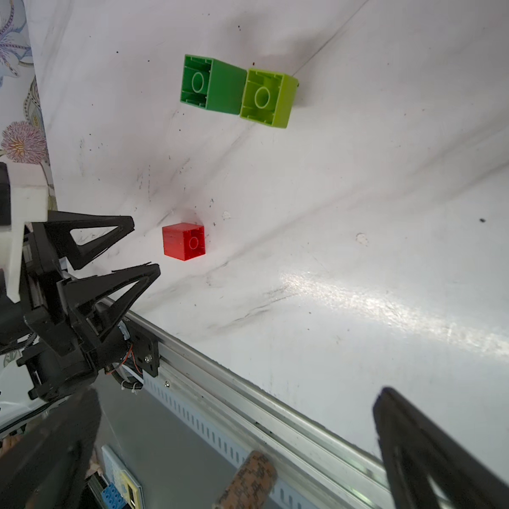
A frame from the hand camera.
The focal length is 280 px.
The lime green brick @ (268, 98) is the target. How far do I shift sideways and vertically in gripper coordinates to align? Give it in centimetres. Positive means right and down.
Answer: 2.2, -8.4
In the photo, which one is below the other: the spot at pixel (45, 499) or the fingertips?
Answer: the spot at pixel (45, 499)
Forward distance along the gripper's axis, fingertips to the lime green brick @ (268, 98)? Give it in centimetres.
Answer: 17.1
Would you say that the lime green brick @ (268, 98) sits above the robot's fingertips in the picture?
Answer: yes
